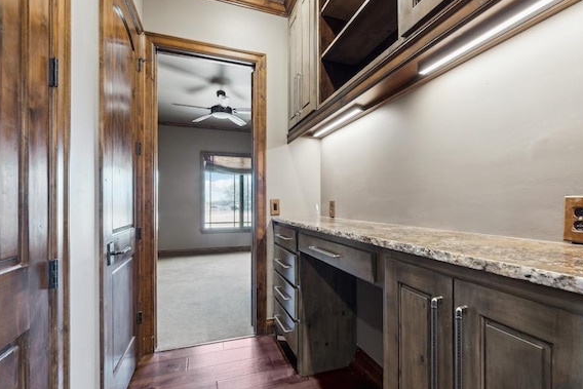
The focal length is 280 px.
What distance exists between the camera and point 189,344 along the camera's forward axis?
228 cm

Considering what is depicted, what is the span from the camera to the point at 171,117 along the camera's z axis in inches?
219

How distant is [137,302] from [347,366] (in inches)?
60.1

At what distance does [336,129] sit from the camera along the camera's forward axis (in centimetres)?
226

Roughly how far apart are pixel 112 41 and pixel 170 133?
468 cm

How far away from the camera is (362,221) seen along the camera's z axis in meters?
1.89

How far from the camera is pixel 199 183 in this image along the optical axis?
6034mm

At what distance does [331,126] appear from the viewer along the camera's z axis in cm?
217

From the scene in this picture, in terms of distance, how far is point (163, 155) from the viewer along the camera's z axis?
5773 mm

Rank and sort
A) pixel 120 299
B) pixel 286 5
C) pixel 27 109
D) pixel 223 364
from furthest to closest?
pixel 286 5
pixel 223 364
pixel 120 299
pixel 27 109

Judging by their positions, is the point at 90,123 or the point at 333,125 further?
the point at 333,125

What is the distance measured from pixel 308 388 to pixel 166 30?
107 inches

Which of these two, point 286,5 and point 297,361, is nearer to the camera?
point 297,361

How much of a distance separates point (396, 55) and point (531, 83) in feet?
1.56

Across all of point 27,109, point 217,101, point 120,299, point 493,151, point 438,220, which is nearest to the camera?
point 27,109

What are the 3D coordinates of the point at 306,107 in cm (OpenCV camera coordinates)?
(11, -62, 200)

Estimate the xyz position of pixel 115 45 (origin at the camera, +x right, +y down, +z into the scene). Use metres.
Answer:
(-0.93, -0.79, 1.51)

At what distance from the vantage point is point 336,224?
170 centimetres

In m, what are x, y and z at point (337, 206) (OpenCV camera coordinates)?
(0.38, 0.10, 2.27)

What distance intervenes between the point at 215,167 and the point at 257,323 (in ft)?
14.3

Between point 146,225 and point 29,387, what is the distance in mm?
1328

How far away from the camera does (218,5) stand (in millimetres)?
2351

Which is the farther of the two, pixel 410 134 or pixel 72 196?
pixel 410 134
